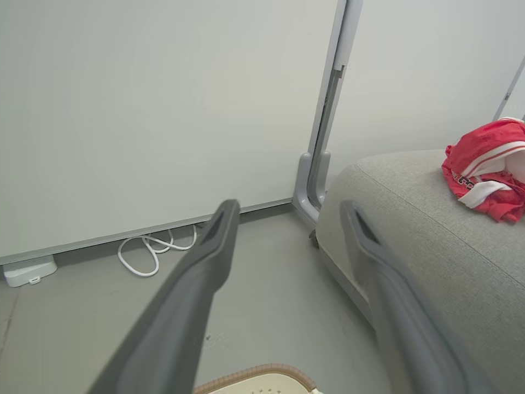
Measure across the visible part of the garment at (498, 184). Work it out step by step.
Real size ≈ 15.3 cm
Edges: (488, 124), (505, 219)
Size in pixels = √((505 - 488)² + (219 - 124)²) = 97 px
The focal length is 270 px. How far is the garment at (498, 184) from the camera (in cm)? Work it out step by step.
Depth = focal length · real size / size in pixels = 270 · 15.3 / 97 = 42.6 cm
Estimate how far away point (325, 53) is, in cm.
68.0
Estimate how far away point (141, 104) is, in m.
0.523
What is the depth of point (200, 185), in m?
0.689
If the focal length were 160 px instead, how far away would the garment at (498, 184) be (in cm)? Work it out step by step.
Depth = focal length · real size / size in pixels = 160 · 15.3 / 97 = 25.2 cm
